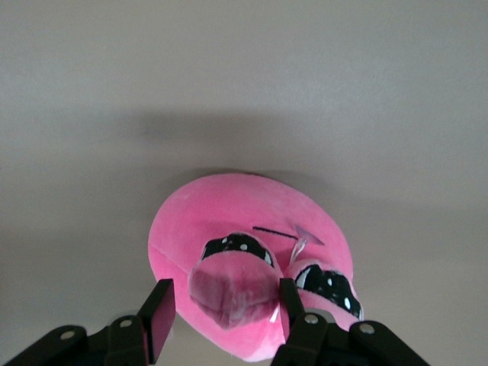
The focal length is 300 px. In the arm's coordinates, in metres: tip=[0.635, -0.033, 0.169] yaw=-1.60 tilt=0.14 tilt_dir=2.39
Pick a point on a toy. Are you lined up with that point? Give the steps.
Toy: at (234, 232)
Spot straight below the gripper: (226, 291)
Error right in the picture ≈ 0.000 m
Error up in the picture ≈ 0.018 m
Picture right, in the arm's axes = (cos(yaw), sin(yaw)) = (cos(-1.60), sin(-1.60)) = (-0.029, -1.000)
Picture up, in the arm's axes = (-sin(yaw), cos(yaw)) = (1.000, -0.029)
Move = error right * picture right + error up * picture up = 0.000 * (-0.029, -1.000) + 0.018 * (1.000, -0.029) = (0.018, -0.001) m
New position = tip + move = (0.635, -0.033) + (0.018, -0.001) = (0.653, -0.034) m
Distance to move = sqrt(0.018^2 + (-0.001)^2) = 0.018 m
Lined up (within 0.02 m)? 0.018 < 0.02, so yes
